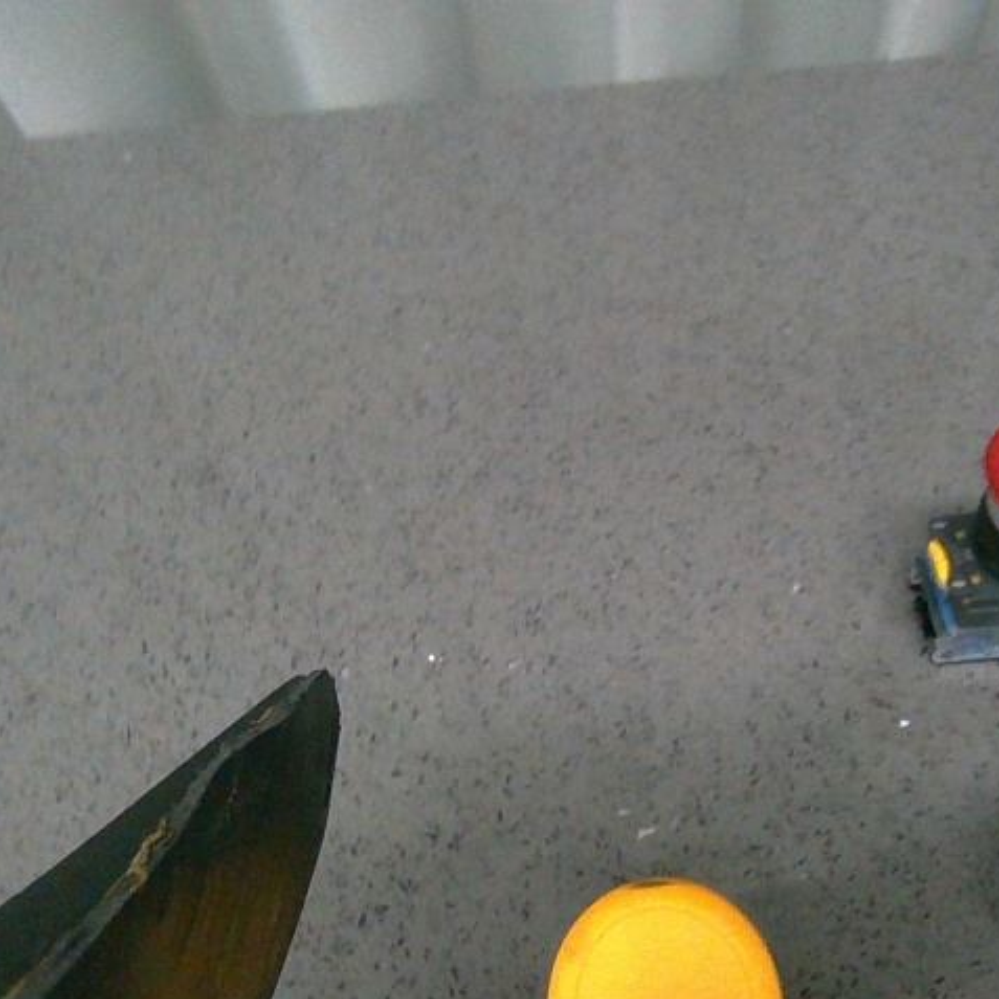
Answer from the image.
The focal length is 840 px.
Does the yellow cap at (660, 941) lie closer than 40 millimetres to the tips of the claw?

No

